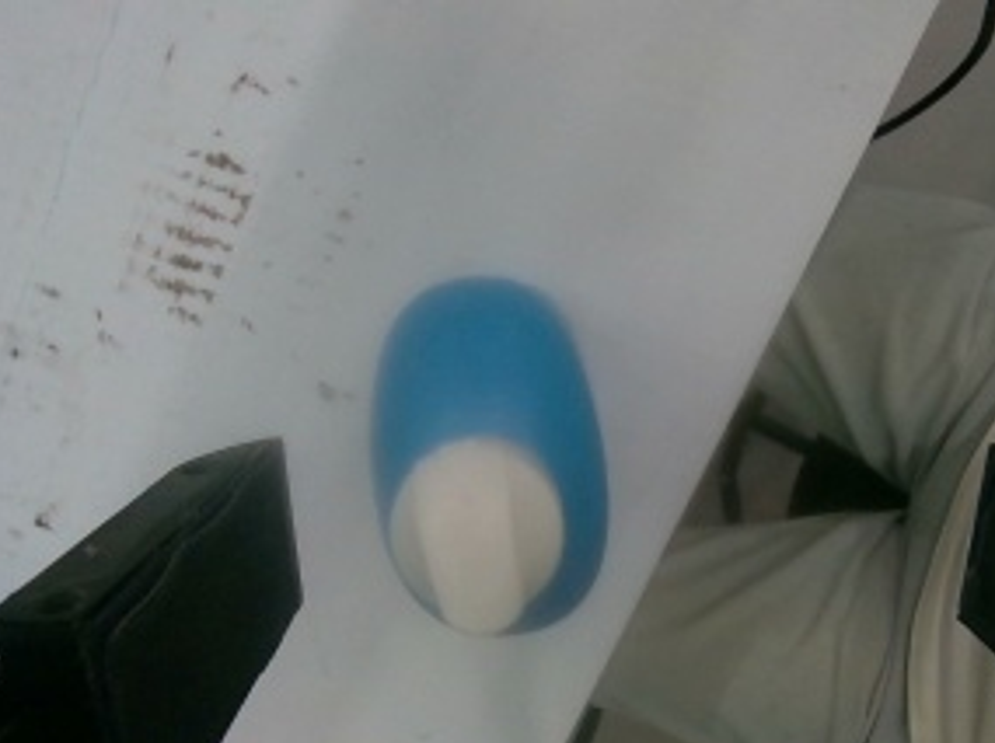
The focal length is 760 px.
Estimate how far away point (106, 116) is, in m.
0.311
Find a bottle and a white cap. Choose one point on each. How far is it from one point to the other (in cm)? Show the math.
Bottle: at (487, 458), depth ~ 14.3 cm
White cap: at (462, 556), depth ~ 13.8 cm
Offset across the image ~ 1.8 cm
Depth offset = 14.3 - 13.8 = 0.5 cm
Total distance = sqrt(offset across the image**2 + depth offset**2) = sqrt(1.8**2 + 0.5**2) = 1.9 cm
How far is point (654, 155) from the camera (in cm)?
31.2
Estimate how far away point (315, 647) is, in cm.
34.4
